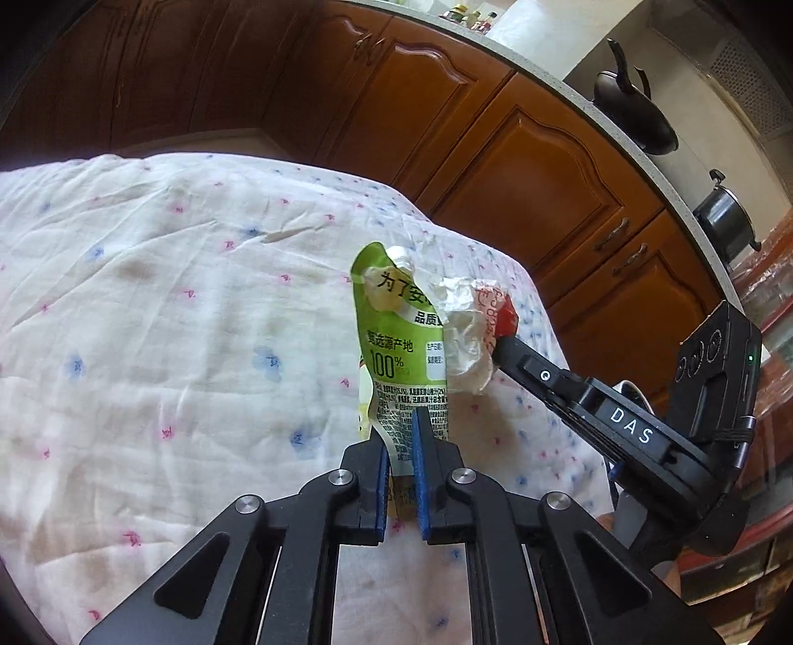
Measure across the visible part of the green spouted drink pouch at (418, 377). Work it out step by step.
True size: about 2.9 cm
Edge pixels: (371, 381), (446, 375)
Apparent size = sqrt((446 - 371)^2 + (381 - 375)^2) = 75 px
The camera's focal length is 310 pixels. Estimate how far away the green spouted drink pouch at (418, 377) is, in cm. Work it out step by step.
Depth = focal length * true size / apparent size = 310 * 2.9 / 75 = 12.0 cm
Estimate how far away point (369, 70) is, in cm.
66.6
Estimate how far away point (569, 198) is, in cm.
52.3
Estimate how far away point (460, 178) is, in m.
0.660
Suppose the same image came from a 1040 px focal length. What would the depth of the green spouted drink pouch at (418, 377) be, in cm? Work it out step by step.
Depth = focal length * true size / apparent size = 1040 * 2.9 / 75 = 40.2 cm
